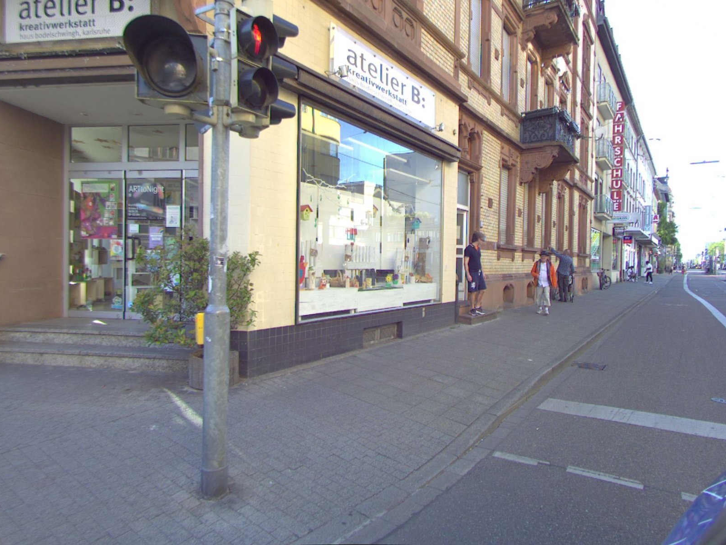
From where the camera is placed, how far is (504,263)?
1241 centimetres

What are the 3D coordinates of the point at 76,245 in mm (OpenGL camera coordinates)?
(-5353, 494, -8305)

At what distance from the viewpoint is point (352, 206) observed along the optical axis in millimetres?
7620

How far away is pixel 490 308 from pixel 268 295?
274 inches

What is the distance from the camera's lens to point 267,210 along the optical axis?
16.8 ft

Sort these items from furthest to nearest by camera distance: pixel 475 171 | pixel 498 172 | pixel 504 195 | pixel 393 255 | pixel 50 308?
pixel 504 195 → pixel 498 172 → pixel 475 171 → pixel 393 255 → pixel 50 308

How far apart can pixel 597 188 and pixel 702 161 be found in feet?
42.7

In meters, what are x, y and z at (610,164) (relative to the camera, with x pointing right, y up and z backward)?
(14.22, 5.96, -26.10)

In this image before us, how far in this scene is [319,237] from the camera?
6964 millimetres

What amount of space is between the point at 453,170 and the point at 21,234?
23.9 ft

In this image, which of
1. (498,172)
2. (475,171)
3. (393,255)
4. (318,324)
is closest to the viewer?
(318,324)

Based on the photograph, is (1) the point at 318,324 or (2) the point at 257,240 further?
(1) the point at 318,324

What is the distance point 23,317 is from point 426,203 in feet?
22.3

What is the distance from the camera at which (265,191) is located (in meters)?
5.07

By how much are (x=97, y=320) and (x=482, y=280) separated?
7247 millimetres

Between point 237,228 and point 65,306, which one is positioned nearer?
point 237,228

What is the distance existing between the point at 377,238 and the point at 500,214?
5.13 meters

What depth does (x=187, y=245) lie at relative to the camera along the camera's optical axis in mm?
4256

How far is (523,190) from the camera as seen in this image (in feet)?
44.5

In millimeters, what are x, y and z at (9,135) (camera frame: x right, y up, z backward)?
(-4578, 1705, -5741)

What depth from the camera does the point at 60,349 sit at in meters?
5.18

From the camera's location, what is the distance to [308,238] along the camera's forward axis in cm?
657

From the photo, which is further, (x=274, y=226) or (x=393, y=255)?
(x=393, y=255)
